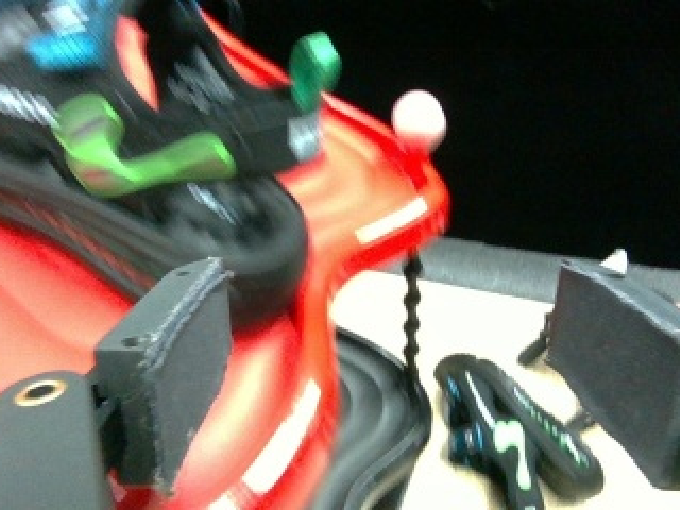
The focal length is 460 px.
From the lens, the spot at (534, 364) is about 55 centimetres away.
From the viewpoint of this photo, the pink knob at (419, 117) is 27 centimetres away.
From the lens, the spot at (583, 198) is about 140 centimetres away.
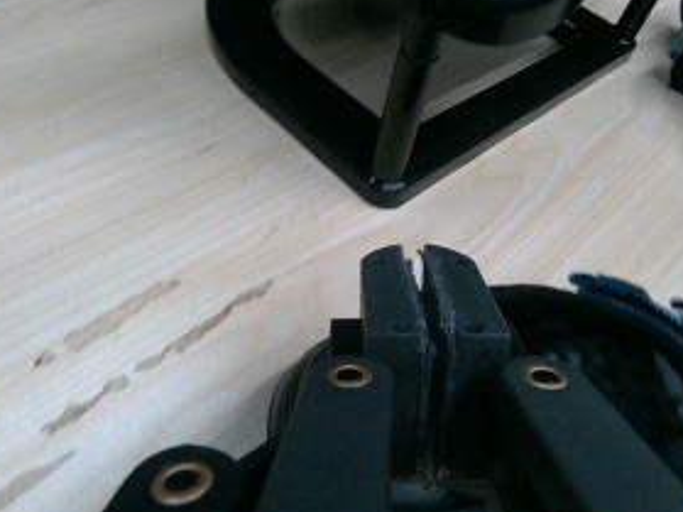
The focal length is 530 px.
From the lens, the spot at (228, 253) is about 23 centimetres away.
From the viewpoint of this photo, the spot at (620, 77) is 36 centimetres away.
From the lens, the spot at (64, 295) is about 21 centimetres away.
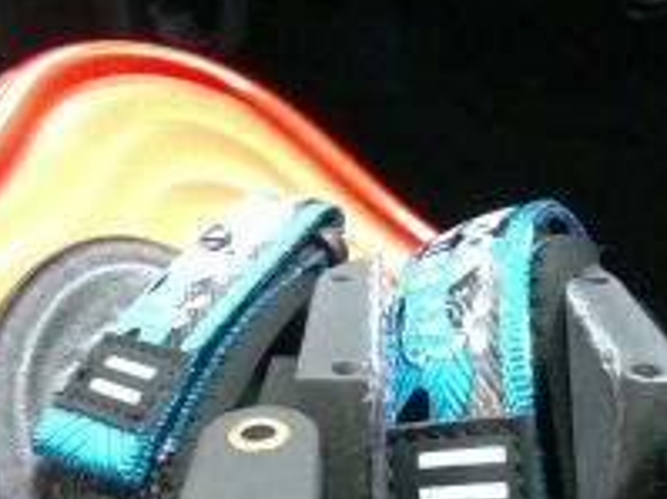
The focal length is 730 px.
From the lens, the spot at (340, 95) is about 148 centimetres away.
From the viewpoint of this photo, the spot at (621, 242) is 141 centimetres away.
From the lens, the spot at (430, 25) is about 133 centimetres away.
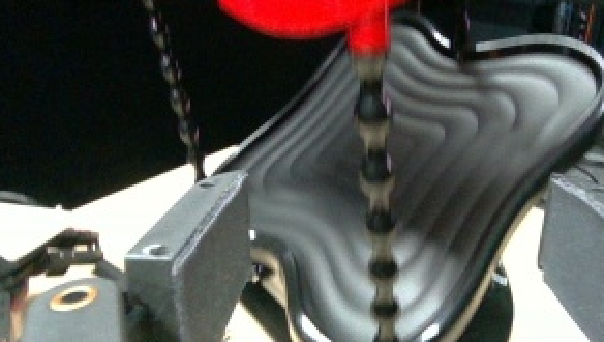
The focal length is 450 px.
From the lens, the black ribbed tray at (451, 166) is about 32 centimetres away.
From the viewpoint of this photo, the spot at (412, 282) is 28 centimetres away.
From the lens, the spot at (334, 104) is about 48 centimetres away.
